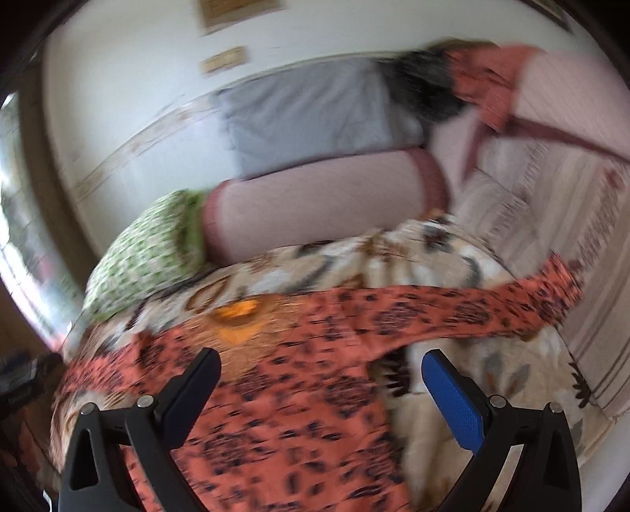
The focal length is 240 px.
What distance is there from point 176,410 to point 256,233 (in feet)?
2.21

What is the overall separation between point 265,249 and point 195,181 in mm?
502

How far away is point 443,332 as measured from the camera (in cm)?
31.0

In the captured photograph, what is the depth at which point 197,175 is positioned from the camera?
33.70 inches

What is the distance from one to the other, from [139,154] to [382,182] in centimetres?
103.2

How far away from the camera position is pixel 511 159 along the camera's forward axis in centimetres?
43.7

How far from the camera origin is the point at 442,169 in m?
0.68

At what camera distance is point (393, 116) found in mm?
656

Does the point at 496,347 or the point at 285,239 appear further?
the point at 285,239

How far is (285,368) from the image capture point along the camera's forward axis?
371 mm

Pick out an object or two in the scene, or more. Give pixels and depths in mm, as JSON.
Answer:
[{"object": "orange patterned garment", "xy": [299, 401], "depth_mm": 320}, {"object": "floral blanket", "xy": [453, 251], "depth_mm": 510}, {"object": "green pillow", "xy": [145, 251], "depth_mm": 589}]

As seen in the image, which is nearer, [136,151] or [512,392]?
[512,392]

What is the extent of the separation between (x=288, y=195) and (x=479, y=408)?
699mm

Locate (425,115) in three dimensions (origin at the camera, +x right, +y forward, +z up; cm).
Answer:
(37.2, 65.3, 57.0)

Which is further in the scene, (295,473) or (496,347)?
(496,347)

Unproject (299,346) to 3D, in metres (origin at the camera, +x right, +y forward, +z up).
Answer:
(-0.034, 0.404, -0.118)

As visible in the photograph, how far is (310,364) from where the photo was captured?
1.210 feet

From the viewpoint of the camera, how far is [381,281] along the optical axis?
488 millimetres
